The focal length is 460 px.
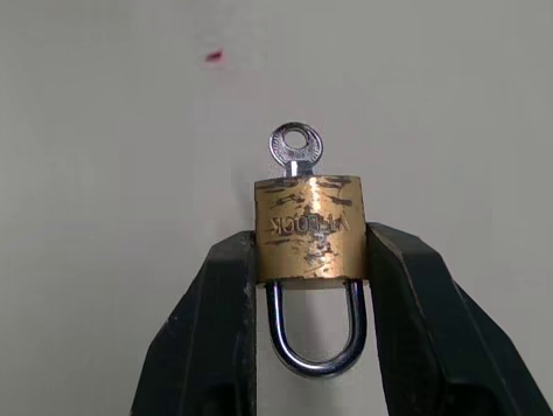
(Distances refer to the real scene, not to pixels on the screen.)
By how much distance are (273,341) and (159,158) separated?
67 mm

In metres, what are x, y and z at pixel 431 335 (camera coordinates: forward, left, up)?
(0.065, -0.022, -0.018)

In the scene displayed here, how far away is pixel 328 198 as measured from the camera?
9.5cm

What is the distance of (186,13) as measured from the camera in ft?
0.51

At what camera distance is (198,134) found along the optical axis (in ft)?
0.47

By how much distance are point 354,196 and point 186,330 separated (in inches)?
1.84

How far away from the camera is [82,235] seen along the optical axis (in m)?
0.12

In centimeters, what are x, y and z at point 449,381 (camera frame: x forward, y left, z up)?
(6.0, -2.2, -2.2)

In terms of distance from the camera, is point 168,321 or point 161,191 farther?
point 161,191

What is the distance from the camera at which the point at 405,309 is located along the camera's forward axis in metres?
0.07

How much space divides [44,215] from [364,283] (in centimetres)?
8.0

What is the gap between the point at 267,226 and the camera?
0.313ft

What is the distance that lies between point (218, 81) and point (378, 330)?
10.1 centimetres

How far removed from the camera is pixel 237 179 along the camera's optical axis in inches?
5.71

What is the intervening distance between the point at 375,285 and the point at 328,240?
0.041 feet

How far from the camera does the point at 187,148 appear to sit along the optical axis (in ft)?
0.46

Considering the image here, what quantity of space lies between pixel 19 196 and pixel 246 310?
0.246 ft

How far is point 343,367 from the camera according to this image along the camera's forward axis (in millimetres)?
94

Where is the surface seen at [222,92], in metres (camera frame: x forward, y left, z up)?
(0.153, 0.018, 0.039)

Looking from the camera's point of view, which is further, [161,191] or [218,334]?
[161,191]
